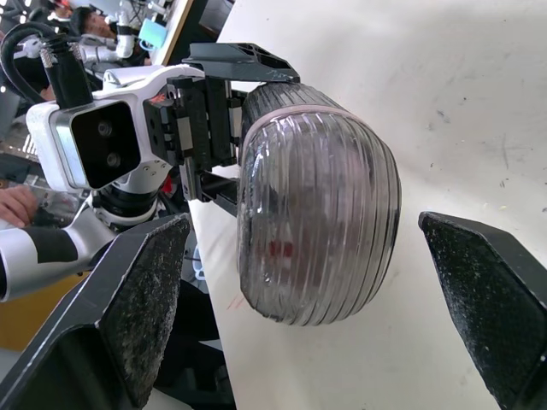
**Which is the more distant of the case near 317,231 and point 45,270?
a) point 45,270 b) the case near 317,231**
a)

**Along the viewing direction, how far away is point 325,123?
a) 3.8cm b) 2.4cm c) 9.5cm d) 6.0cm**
c)

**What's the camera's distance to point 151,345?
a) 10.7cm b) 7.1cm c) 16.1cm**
b)

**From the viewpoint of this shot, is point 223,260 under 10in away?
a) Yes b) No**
b)

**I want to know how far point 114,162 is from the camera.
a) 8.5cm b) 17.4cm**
b)

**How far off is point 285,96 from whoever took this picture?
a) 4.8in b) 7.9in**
a)

